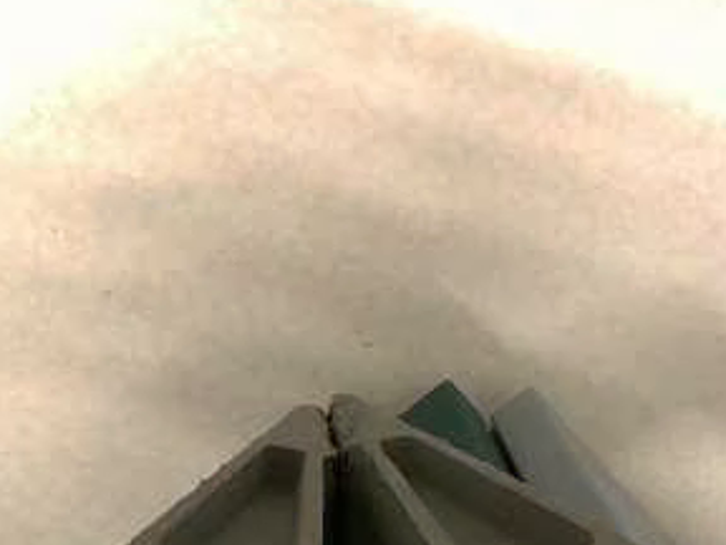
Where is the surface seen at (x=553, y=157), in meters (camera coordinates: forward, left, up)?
(0.206, -0.035, 0.022)

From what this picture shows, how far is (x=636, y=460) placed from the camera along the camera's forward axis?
223 millimetres

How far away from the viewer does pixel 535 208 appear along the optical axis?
20.9cm

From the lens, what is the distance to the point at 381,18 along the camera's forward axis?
0.197 meters

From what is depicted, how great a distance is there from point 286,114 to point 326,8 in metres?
0.021

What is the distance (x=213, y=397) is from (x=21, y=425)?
39 mm

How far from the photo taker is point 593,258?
0.695 ft

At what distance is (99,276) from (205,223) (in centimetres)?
2.3

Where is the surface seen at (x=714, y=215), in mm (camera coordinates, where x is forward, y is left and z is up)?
(212, -67, 11)

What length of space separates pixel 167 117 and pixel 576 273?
0.084m

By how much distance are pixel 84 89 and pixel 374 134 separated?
0.180ft

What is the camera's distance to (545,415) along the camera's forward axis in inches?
8.36

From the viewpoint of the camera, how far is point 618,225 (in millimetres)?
211

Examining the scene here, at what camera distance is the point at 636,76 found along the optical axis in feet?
0.669

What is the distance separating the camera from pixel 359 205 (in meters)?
0.206

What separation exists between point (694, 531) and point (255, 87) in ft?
0.418

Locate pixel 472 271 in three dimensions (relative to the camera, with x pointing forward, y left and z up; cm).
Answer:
(21.1, -2.1, 0.0)

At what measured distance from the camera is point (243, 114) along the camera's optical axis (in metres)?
0.200
